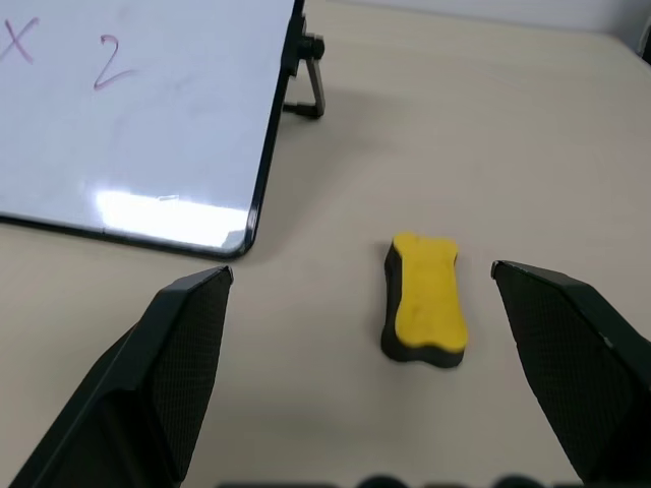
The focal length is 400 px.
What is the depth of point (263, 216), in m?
0.240
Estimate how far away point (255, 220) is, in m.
0.211
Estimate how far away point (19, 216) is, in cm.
21.2
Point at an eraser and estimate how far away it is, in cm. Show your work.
Location: (425, 311)
Opposite edges: (387, 298), (460, 302)
Size in pixels = √((460 - 387)² + (302 - 298)²) = 73 px
Actual size ≈ 3.5 cm
Distance from the camera = focal length · actual size / size in pixels = 400 · 3.5 / 73 = 19.2 cm
